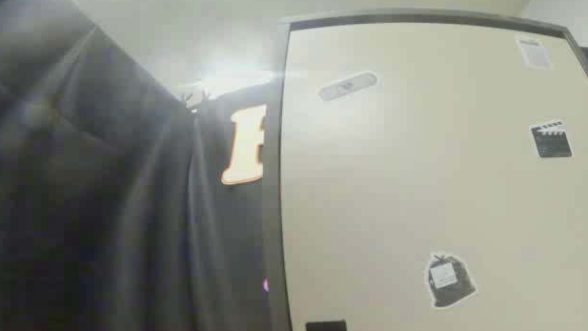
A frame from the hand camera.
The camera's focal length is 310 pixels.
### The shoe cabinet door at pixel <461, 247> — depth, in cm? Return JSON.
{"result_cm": 19.1}

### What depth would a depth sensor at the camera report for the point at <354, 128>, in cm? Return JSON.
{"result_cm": 24.9}

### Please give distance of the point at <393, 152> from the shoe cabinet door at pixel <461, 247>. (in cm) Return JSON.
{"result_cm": 9.9}

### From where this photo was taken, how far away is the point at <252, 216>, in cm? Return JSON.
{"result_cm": 86.7}

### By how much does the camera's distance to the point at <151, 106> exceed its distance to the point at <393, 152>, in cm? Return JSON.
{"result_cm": 70.3}

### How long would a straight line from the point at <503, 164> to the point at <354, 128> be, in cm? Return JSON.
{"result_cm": 12.6}

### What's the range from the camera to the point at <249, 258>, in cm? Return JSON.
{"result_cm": 81.7}

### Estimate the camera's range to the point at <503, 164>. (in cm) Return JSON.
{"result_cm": 20.7}

